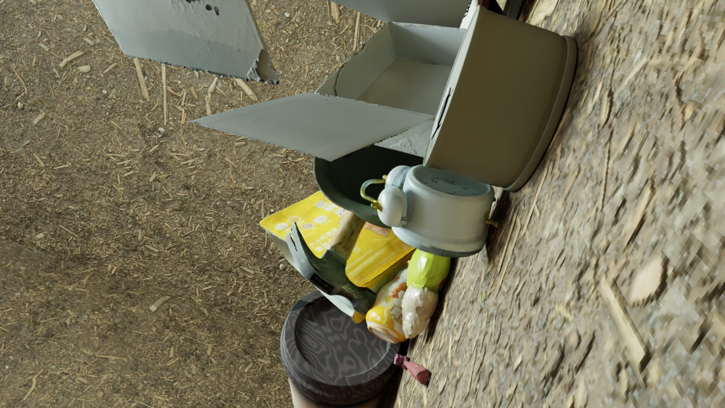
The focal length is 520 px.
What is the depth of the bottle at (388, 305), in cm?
69.6
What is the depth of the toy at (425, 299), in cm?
58.6
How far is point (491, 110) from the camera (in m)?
0.37
